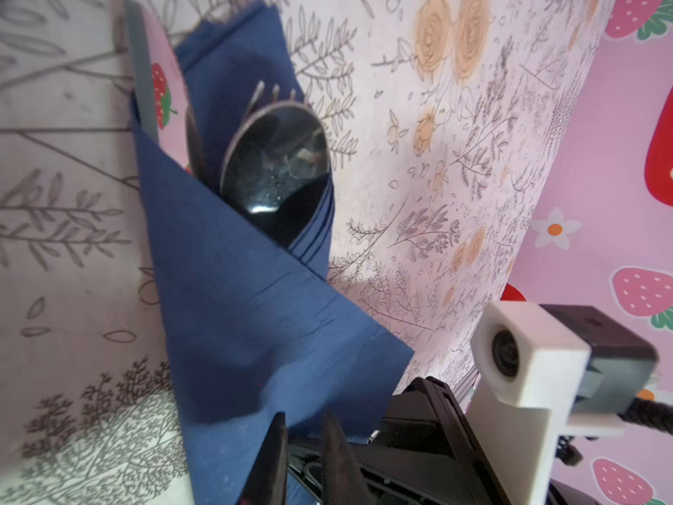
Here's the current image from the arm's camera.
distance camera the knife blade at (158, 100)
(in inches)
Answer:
Roughly 2.4 in.
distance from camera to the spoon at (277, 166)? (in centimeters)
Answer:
It's about 8.3 cm away.
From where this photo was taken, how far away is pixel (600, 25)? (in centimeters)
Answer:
The camera is 38.1 cm from pixel (600, 25).
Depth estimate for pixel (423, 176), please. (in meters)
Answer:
It's roughly 0.174 m from the lens.
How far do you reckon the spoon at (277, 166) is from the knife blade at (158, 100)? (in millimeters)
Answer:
Around 32 mm, point to point.
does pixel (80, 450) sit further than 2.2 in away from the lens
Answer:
yes
